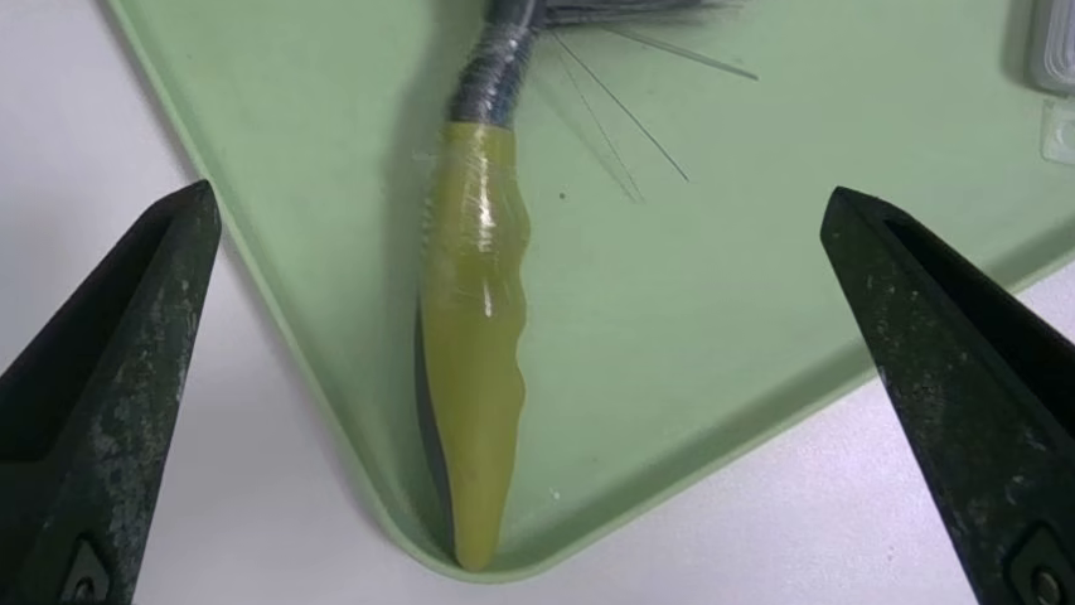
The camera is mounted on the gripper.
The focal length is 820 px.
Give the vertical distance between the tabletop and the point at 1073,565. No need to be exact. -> 16 centimetres
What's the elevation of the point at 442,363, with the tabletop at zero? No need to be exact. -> 3 centimetres
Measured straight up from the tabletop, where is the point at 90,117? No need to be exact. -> 0 centimetres
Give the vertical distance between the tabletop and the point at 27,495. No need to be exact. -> 16 centimetres
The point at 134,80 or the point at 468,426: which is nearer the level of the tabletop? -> the point at 134,80
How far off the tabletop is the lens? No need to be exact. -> 24 centimetres
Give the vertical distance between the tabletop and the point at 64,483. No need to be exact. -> 16 centimetres
